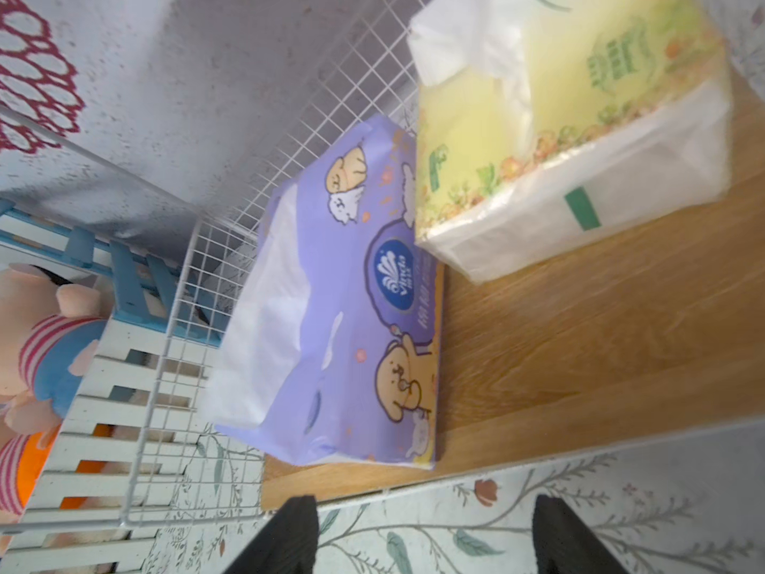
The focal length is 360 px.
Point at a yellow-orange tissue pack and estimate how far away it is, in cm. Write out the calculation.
Pixel: (576, 97)
Opposite edges: (417, 142), (728, 129)
Size in the image = √((728 - 417)² + (142 - 129)²) = 311 px
True size ≈ 9.3 cm
Depth = focal length × true size / size in the image = 360 × 9.3 / 311 = 10.8 cm
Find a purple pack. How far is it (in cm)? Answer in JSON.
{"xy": [322, 389], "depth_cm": 12.9}
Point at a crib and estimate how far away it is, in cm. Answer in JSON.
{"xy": [12, 237], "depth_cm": 33.3}
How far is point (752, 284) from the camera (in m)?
0.10
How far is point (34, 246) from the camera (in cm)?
34.7
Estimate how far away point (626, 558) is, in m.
0.12
